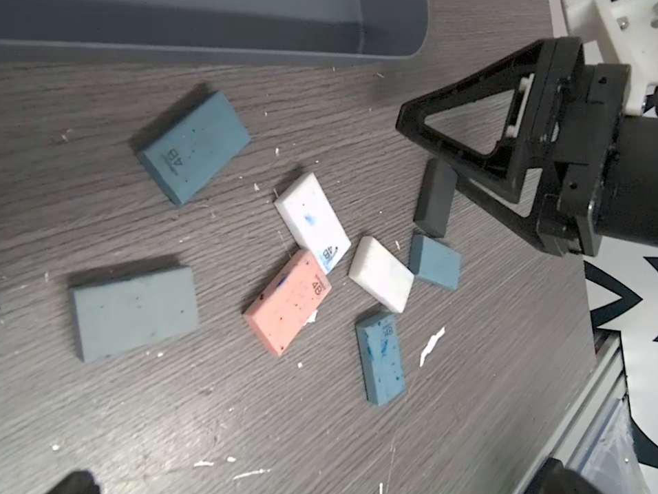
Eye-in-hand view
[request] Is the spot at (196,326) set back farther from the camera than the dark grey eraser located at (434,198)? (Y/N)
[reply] N
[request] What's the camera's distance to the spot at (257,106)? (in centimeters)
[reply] Approx. 22.2 cm
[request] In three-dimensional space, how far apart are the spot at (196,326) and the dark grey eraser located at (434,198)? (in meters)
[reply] Approx. 0.191 m
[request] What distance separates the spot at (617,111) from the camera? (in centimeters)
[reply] Approx. 19.7 cm
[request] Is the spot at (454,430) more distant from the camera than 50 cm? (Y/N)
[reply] N
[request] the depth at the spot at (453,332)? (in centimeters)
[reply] Approx. 34.1 cm
